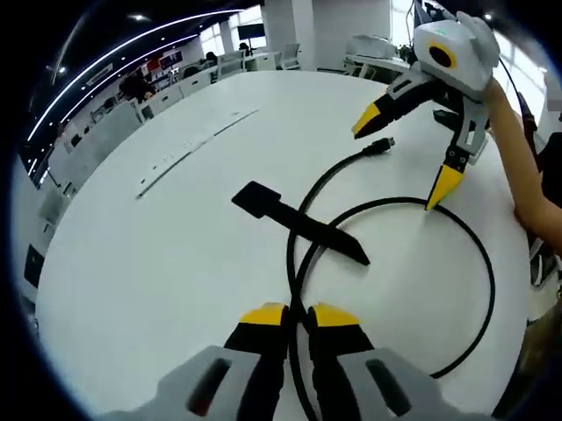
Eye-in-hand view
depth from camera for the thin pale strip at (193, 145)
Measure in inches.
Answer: Depth: 11.1 in.
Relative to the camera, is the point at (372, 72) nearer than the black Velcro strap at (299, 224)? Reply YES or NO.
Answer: NO
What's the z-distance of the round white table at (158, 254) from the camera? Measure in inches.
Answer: Roughly 6.2 in from the viewpoint.
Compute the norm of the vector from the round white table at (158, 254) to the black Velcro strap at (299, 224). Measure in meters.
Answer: They're about 0.154 m apart.
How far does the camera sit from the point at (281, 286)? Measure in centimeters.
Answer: Approximately 13.4 cm.
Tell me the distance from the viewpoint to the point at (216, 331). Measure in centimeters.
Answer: It's 11.4 cm away.
